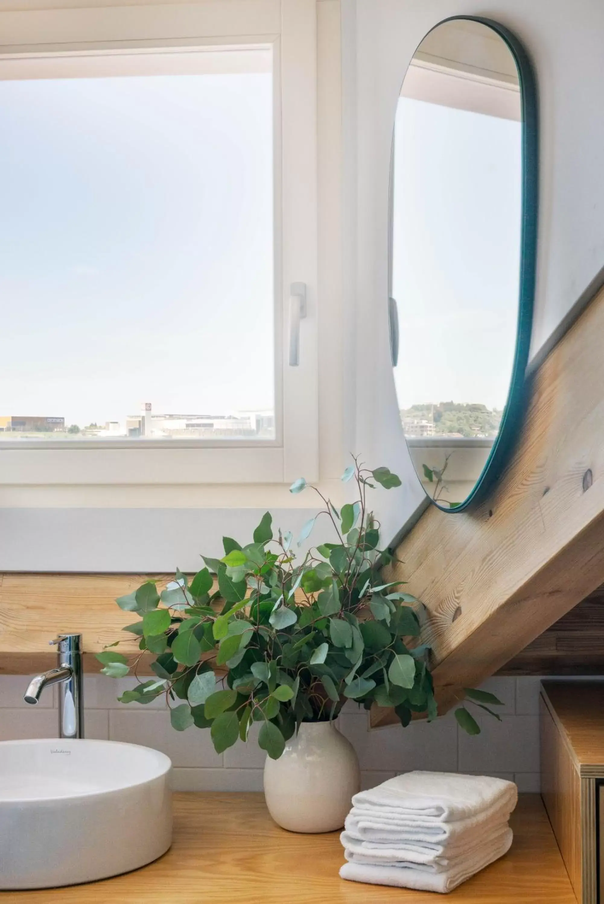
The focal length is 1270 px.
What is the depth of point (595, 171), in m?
1.660
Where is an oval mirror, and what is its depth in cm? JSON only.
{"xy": [461, 252], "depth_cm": 207.9}
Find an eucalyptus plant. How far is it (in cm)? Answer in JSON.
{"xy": [284, 632], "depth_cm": 235.1}
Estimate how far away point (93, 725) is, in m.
2.729
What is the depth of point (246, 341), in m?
2.921
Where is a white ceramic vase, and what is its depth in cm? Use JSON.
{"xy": [313, 779], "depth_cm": 235.1}
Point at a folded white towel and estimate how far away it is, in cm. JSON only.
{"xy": [425, 876], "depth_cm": 213.1}
